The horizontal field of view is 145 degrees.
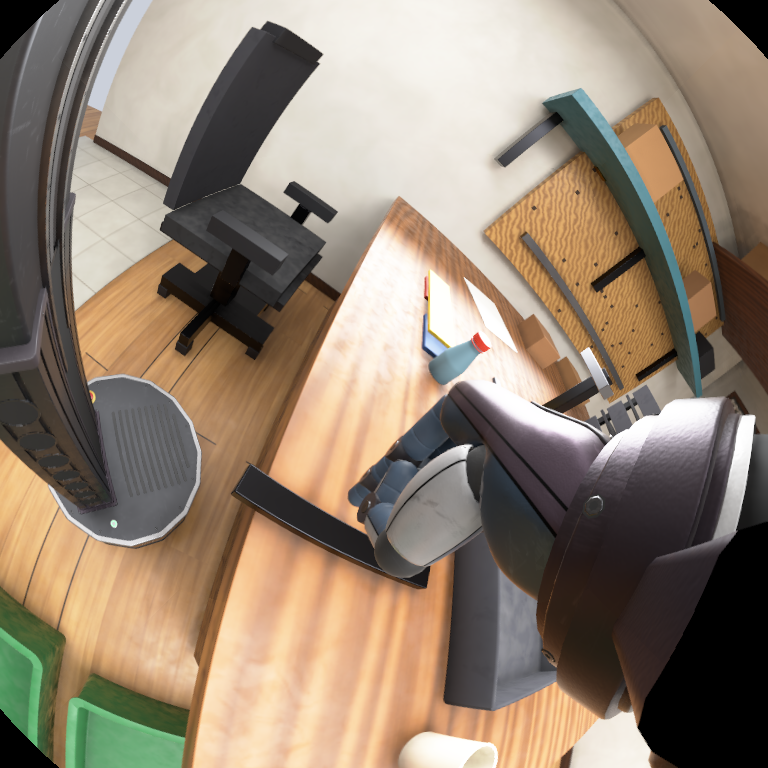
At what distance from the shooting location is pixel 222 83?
0.463 m

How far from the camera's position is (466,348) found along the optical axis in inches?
22.48

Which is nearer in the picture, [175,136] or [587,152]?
[587,152]

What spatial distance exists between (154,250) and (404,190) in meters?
1.450

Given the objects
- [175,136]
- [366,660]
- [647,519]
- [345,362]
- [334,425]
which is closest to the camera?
[647,519]

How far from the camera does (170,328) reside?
44.60 inches

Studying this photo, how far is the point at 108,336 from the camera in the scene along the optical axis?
893 millimetres

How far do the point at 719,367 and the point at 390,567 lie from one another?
396.0 cm

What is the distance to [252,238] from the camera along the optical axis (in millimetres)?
763

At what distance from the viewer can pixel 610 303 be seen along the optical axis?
1.647m

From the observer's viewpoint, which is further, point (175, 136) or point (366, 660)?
point (175, 136)

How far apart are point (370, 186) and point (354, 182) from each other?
97 mm

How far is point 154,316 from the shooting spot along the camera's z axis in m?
1.094

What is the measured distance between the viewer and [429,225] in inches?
57.60

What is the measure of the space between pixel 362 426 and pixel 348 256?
1669 mm

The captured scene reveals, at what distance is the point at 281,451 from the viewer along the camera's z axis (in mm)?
319

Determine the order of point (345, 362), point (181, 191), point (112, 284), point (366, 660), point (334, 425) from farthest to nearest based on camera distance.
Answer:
point (112, 284), point (181, 191), point (345, 362), point (334, 425), point (366, 660)

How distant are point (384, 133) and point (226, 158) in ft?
2.954

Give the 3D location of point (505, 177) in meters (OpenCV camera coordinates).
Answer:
(0.682, -1.158, 1.331)

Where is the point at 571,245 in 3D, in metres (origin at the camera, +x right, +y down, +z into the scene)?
(1.132, -0.836, 1.455)

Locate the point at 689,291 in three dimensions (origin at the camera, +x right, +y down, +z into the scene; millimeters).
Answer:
(1948, -590, 1160)

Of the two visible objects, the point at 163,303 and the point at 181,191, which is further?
the point at 163,303

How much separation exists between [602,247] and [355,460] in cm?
196.9
